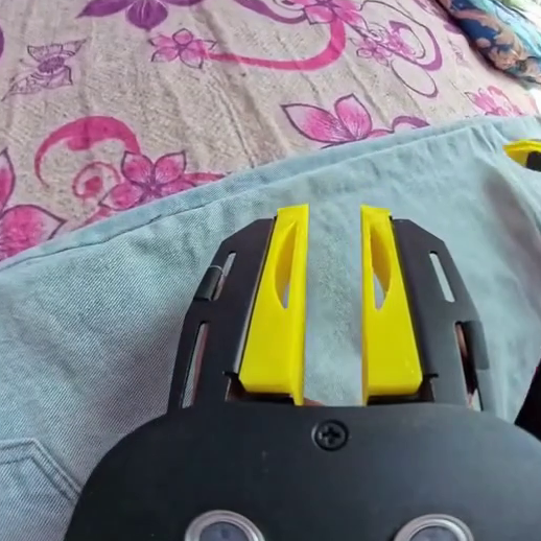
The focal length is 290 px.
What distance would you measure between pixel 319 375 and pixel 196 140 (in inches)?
7.08

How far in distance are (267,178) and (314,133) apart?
76 millimetres

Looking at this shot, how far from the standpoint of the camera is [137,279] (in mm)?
150

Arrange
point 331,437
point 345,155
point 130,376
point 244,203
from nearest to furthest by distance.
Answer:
1. point 331,437
2. point 130,376
3. point 244,203
4. point 345,155

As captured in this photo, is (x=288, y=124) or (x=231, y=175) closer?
(x=231, y=175)

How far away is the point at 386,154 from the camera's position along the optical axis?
0.743 feet

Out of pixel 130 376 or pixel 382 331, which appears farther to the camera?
pixel 130 376

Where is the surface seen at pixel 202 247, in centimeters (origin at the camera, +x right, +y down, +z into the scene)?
(-3.9, -1.2, 16.8)

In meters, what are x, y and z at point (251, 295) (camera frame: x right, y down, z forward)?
(-0.006, 0.007, 0.089)

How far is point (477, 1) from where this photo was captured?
36.4 cm

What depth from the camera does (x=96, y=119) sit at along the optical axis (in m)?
0.188

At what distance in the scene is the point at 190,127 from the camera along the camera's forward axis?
203 mm

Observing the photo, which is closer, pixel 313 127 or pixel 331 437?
pixel 331 437

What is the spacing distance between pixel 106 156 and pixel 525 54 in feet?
2.678

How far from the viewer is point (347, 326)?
18.1 centimetres

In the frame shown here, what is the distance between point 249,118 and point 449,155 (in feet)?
0.690

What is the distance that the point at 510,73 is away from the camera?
43.0cm

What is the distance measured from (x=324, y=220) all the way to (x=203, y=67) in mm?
177

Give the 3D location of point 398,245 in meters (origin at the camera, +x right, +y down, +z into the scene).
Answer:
(0.043, -0.007, 0.093)

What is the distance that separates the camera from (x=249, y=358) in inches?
2.99

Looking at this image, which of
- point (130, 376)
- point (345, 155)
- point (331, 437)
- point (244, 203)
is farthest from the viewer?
point (345, 155)

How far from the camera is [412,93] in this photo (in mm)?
287

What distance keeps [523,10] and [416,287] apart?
0.934 meters
